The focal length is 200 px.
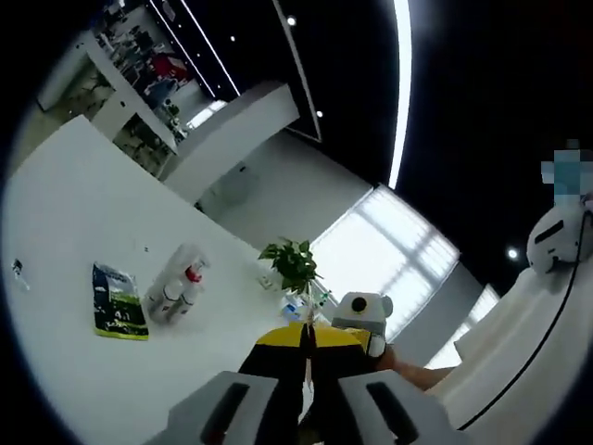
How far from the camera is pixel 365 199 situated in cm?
281.1

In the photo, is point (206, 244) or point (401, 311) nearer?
point (206, 244)

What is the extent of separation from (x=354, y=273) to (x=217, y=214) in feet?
8.07

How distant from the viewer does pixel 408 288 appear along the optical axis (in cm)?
223.5

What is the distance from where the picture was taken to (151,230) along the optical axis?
479 mm

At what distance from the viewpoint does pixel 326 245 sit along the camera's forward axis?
2699mm

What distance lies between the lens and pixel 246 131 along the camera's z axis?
2.39m

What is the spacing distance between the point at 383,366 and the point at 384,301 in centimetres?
9.8

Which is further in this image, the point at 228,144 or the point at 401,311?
the point at 228,144

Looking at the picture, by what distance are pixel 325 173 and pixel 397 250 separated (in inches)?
64.54

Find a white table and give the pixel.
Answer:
[74, 241]

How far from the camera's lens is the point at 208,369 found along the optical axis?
0.983 feet

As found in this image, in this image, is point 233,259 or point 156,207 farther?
point 233,259

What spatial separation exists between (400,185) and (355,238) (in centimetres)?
112.5

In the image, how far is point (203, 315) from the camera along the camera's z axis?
439 millimetres

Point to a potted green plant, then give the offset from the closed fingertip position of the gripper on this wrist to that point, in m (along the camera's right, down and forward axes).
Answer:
(291, 262), offset (-0.075, 0.107, 0.961)

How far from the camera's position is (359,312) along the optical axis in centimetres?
24.8

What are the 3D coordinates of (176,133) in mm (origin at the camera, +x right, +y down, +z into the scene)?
(-2990, -2357, 3362)

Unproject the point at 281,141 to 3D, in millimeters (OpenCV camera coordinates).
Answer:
(-483, -1861, 3583)
